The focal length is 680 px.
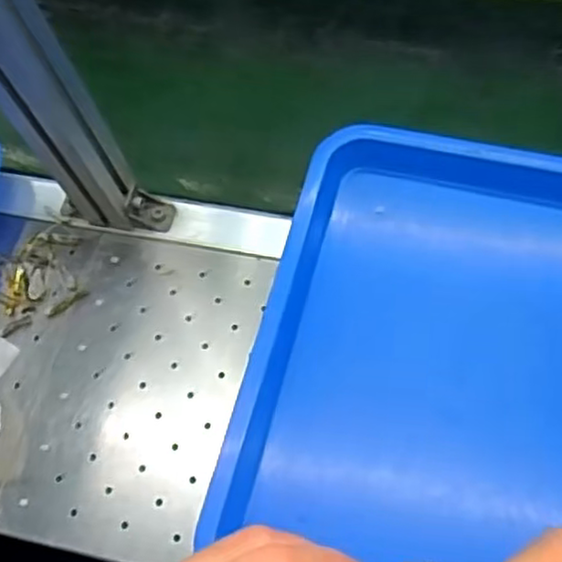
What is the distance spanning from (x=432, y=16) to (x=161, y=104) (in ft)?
0.946

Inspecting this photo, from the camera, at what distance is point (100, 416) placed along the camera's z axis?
53.8 cm

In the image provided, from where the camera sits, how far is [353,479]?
0.497m

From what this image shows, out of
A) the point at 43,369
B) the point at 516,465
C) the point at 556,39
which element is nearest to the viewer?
the point at 516,465

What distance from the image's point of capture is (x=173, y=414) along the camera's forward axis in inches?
21.06

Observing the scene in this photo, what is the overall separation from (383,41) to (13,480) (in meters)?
0.509

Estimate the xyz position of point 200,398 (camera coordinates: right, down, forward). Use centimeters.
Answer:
(-6.1, 9.0, 53.6)

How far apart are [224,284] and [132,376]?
10.2cm

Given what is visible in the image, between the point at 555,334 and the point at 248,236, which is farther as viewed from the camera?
the point at 248,236

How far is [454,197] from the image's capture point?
1.853 feet

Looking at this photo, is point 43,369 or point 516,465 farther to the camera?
point 43,369

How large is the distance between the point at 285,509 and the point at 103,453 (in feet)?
0.471

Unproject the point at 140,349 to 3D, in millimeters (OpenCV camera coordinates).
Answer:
(-112, 54, 556)

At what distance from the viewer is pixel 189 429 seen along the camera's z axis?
1.738 feet

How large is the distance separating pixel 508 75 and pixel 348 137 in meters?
0.193

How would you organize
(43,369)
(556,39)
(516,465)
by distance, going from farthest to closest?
(556,39)
(43,369)
(516,465)

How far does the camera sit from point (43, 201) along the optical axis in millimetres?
648

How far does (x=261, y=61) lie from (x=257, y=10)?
0.067 meters

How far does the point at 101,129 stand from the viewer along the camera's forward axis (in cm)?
51.8

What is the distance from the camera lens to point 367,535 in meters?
0.483

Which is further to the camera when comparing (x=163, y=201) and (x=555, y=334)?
(x=163, y=201)

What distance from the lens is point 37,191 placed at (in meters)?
0.648

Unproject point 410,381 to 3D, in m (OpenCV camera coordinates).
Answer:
(0.098, 0.075, 0.517)
